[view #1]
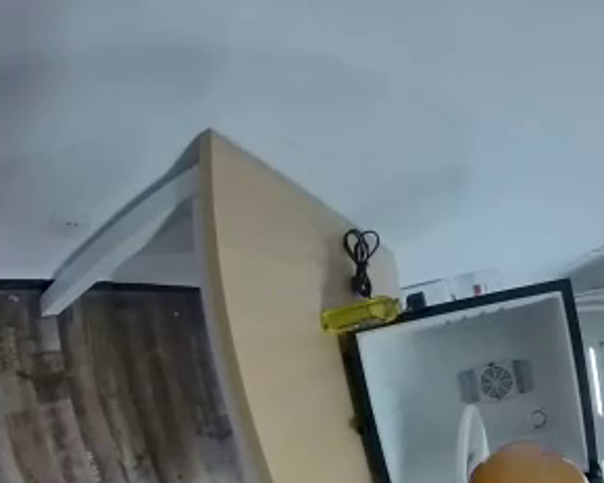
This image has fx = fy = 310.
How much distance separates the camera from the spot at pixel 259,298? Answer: 17.3 in
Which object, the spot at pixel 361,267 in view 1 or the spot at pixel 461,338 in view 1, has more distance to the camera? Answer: the spot at pixel 361,267 in view 1
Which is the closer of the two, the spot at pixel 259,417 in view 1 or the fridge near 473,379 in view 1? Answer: the spot at pixel 259,417 in view 1
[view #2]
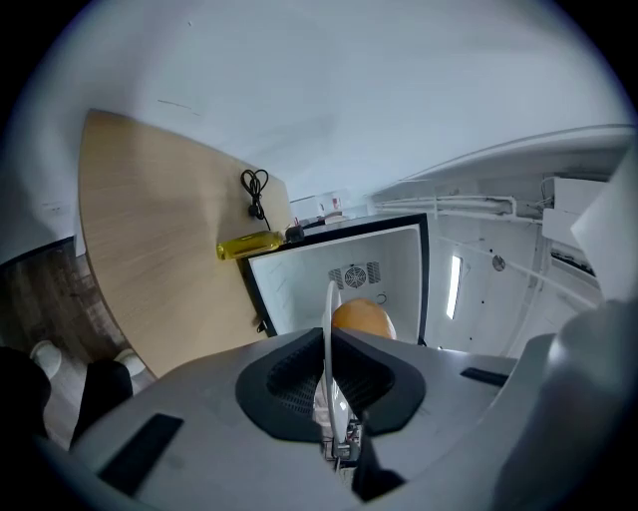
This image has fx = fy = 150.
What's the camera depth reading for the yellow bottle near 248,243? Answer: 11.1 in
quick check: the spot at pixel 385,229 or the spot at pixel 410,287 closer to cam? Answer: the spot at pixel 385,229
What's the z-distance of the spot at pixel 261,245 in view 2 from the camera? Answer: 11.1 in
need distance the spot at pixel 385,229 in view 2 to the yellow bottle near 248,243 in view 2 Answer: 11.0 in
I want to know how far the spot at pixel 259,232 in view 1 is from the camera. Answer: 19.4 in
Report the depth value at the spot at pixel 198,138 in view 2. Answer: 9.1 in
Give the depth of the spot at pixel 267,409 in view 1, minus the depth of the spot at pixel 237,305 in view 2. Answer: 1.9 in
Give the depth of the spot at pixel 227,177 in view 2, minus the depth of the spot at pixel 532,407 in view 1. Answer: -6.1 in
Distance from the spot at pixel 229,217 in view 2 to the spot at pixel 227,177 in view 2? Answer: 4.7 in
